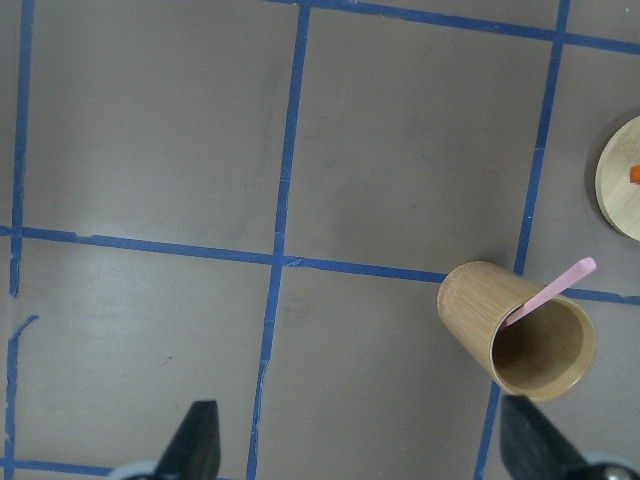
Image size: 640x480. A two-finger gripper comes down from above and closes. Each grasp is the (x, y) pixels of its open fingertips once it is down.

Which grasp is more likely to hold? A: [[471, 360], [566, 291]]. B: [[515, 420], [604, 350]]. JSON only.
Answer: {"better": "A", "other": "slips"}

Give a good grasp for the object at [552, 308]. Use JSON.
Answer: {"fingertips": [[471, 362], [563, 294]]}

